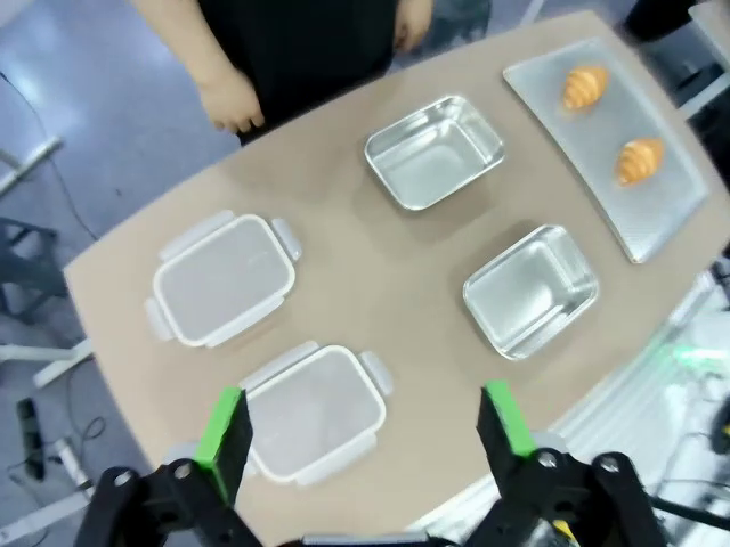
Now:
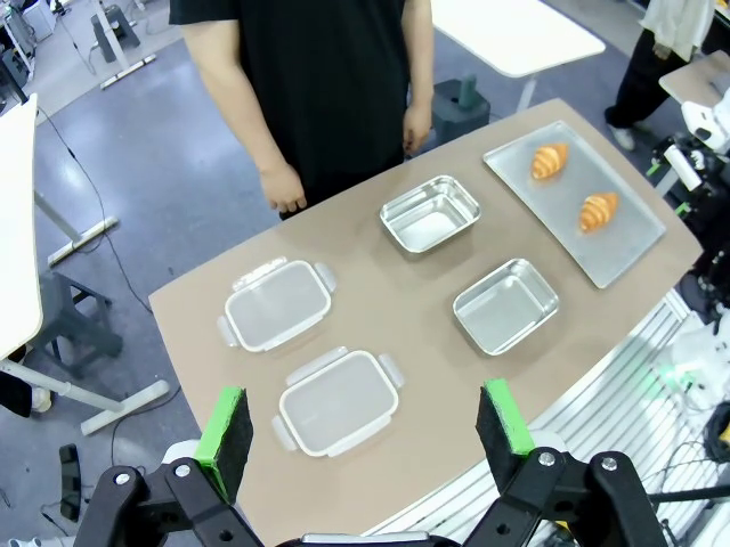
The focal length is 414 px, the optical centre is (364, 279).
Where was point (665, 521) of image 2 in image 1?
[663, 520]
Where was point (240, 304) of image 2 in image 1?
[173, 281]
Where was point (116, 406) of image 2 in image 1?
[67, 354]
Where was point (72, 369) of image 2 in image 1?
[21, 316]
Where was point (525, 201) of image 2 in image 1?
[555, 138]
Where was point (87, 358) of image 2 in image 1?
[36, 301]
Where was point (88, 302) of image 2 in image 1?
[30, 240]
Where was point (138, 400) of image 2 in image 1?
[90, 345]
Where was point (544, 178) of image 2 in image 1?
[579, 109]
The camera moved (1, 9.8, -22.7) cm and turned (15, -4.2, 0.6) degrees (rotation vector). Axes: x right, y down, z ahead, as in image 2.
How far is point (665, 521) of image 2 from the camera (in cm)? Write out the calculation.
In image 1: (663, 520)
Lens distortion: too large to triangulate
Depth ≈ 62.7 cm
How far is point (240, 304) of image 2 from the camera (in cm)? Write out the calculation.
In image 1: (173, 281)
Lens distortion: too large to triangulate
Depth ≈ 76.9 cm
